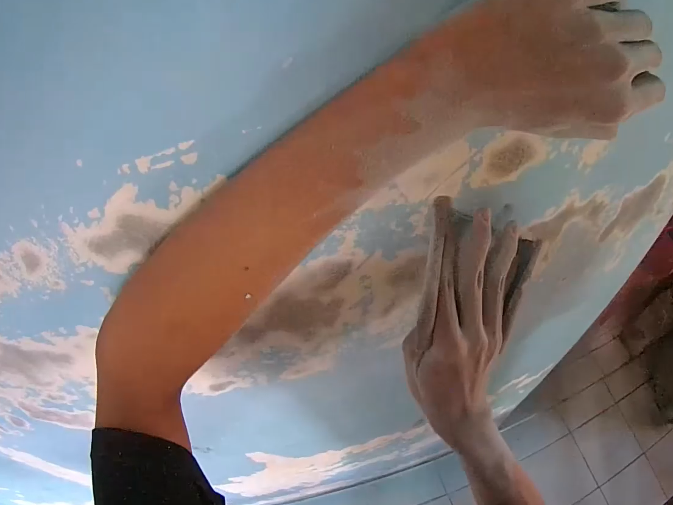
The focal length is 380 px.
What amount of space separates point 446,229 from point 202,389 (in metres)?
0.289

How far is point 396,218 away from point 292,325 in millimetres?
125

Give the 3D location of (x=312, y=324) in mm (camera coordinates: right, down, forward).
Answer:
(-21, 59, 308)

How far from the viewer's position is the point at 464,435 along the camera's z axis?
0.867 ft

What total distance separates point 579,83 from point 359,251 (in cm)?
17.3

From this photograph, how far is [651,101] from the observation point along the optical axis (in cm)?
12.2

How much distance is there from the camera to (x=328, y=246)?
0.245m

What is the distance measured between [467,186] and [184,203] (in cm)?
17.3

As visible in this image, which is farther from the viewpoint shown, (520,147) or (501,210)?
(501,210)

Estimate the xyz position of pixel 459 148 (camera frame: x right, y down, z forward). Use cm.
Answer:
(7.0, -6.1, 20.5)

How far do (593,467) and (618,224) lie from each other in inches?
56.64

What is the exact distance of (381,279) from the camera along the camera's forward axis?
0.940ft

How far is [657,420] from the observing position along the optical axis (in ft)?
3.580

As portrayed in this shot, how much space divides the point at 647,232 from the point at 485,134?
0.391 m

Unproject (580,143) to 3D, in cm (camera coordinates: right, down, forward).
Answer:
(17.5, -8.2, 22.3)

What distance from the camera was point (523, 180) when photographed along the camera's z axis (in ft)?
0.787

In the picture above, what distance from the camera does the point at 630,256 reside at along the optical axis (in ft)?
1.402

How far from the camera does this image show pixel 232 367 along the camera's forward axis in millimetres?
325

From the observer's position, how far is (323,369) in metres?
0.378
